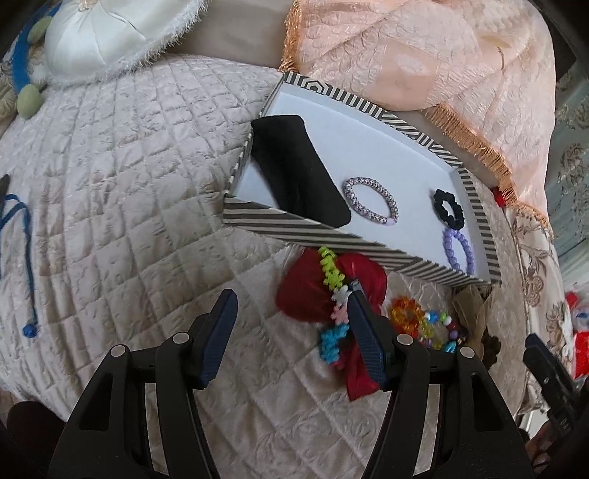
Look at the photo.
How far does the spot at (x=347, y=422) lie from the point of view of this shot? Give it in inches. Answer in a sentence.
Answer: Relative to the camera, the spot at (x=347, y=422) sits at a depth of 4.7 inches.
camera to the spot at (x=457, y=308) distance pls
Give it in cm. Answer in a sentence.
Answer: The estimated depth of the spot at (x=457, y=308) from the camera is 18.2 centimetres.
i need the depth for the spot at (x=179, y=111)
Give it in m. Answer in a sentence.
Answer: The spot at (x=179, y=111) is at a depth of 0.208 metres.
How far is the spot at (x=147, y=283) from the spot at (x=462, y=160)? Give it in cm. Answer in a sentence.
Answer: The 3D distance between the spot at (x=147, y=283) and the spot at (x=462, y=160) comes to 62.1 centimetres.
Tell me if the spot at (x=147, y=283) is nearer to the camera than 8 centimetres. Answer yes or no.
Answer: No
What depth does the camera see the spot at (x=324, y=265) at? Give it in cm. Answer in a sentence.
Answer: Along the camera's viewing axis, the spot at (x=324, y=265) is 14.5 centimetres out.
